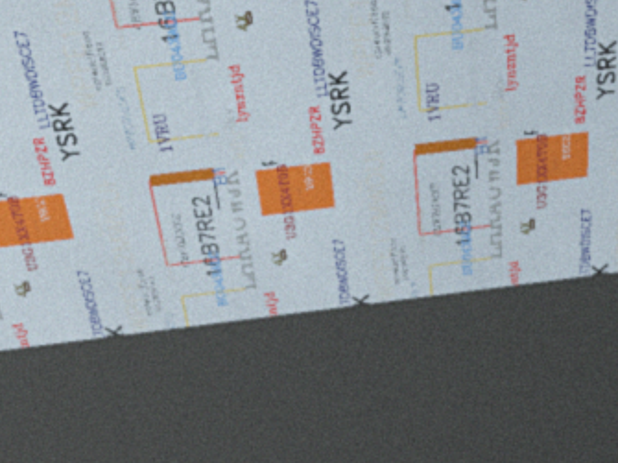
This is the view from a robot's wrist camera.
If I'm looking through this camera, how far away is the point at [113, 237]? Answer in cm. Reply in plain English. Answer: The scene depth at the point at [113, 237] is 33.4 centimetres.
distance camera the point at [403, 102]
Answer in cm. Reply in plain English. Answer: The distance between the lens and the point at [403, 102] is 31.4 centimetres.
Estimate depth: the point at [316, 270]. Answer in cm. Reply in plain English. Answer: The photo places the point at [316, 270] at a depth of 34.5 centimetres.
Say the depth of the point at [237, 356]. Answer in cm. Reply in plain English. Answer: The estimated depth of the point at [237, 356] from the camera is 36.3 centimetres.
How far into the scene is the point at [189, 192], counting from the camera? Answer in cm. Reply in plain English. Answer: The depth of the point at [189, 192] is 32.7 centimetres.
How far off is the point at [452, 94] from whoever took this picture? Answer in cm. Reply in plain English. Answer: The distance between the camera and the point at [452, 94] comes out to 31.3 centimetres.
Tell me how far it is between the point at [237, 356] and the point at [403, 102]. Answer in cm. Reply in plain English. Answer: The estimated distance from the point at [403, 102] to the point at [237, 356] is 10.8 centimetres.
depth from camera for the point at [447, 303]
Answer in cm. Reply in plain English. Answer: The point at [447, 303] has a depth from the camera of 35.5 centimetres.
